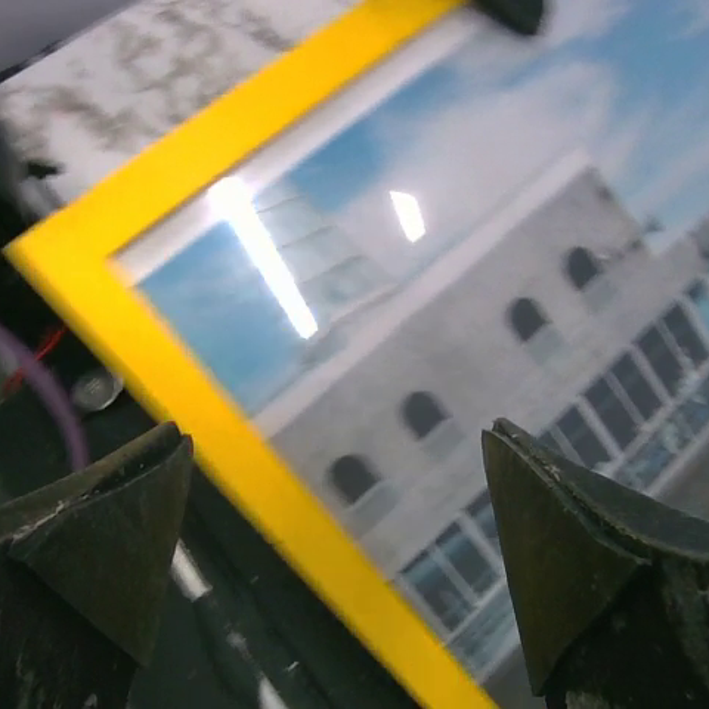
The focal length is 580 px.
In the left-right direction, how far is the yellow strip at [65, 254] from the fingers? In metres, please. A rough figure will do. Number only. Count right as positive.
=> -0.09
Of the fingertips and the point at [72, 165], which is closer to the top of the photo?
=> the point at [72, 165]
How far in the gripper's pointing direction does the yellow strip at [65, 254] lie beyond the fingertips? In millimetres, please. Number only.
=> 67
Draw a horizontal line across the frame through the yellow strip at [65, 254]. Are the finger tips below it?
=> yes
